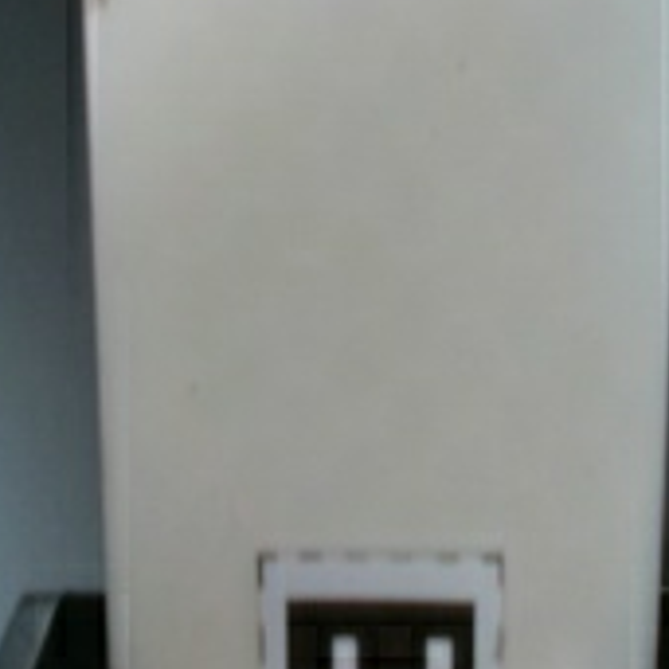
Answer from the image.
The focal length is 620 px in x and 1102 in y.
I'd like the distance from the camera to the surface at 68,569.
25.1 cm
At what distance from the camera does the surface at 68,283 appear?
24.4 cm
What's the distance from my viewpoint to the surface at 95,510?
25.0 cm
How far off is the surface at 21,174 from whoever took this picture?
23.8 cm
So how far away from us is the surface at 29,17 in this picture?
23.1 cm
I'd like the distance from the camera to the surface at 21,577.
25.1 cm
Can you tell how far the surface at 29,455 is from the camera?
24.7 cm
